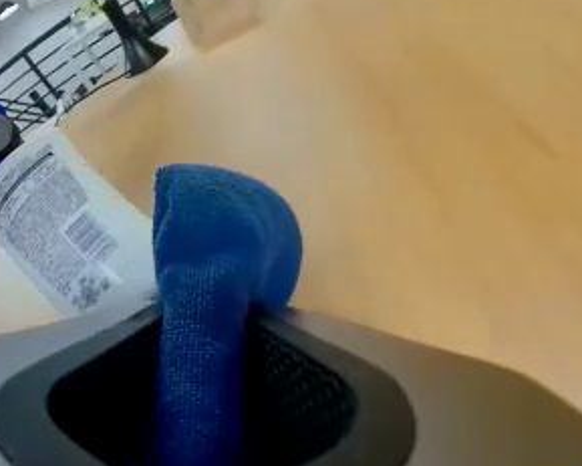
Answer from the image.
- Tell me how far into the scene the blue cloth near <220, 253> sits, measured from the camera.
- It's roughly 99 millimeters from the lens.
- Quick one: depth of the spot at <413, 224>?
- The spot at <413, 224> sits about 148 millimeters away.
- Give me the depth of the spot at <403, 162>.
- The spot at <403, 162> sits about 168 millimeters away.
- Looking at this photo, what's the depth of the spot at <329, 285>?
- Estimated at 145 millimeters.
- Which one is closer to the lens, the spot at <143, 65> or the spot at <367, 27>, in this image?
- It looks like the spot at <367, 27> is nearer.
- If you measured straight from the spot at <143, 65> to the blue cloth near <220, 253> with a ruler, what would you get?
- Somewhere around 485 millimeters.
